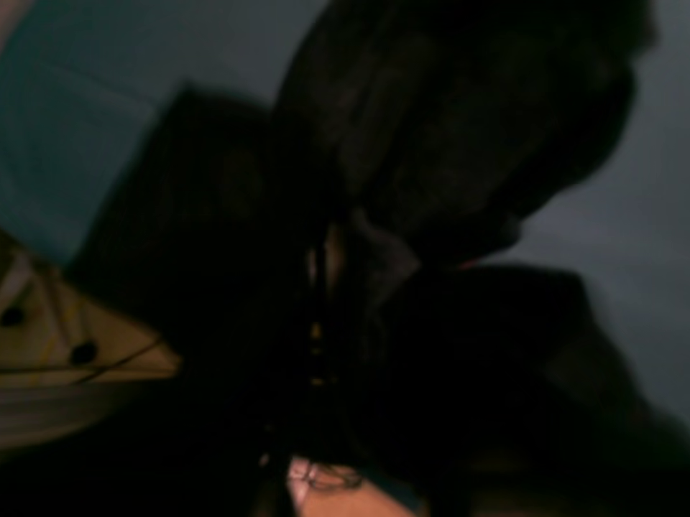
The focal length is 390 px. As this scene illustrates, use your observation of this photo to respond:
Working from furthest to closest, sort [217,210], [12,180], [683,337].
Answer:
[12,180], [217,210], [683,337]

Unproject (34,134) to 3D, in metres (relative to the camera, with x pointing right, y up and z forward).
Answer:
(-0.347, 0.139, 0.454)

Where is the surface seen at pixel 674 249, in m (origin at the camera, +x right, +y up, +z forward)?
(0.177, 0.005, 0.201)

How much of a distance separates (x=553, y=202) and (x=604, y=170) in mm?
37

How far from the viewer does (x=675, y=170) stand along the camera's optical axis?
21.0 centimetres

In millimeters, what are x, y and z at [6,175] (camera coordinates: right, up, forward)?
(-376, 92, 452)

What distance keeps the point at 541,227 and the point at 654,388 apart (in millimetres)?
99

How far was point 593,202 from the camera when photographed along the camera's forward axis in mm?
217

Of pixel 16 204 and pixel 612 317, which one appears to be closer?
pixel 612 317

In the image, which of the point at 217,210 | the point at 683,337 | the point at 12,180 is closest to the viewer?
the point at 683,337

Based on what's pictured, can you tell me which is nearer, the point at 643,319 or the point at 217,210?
the point at 643,319

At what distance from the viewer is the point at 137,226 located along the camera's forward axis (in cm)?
34.7

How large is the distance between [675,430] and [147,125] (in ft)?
1.515

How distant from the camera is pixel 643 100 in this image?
0.710ft

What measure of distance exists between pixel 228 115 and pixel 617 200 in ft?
0.983

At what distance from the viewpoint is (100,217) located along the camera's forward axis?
373 mm

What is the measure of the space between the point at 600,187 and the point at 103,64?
0.499m

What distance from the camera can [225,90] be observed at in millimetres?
366

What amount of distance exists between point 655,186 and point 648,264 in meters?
0.045

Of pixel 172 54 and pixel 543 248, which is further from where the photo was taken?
pixel 172 54

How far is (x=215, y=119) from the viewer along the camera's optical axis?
1.142 ft

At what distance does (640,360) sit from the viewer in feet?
0.646

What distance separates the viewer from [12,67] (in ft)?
1.680
